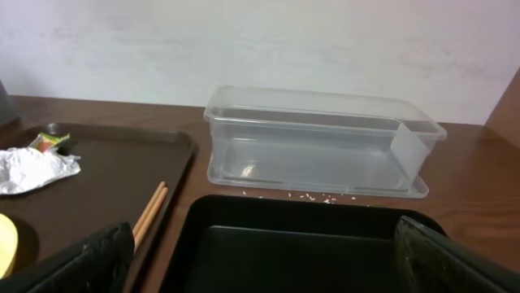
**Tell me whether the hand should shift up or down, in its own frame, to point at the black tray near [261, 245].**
down

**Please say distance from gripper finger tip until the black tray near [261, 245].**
8.3 inches

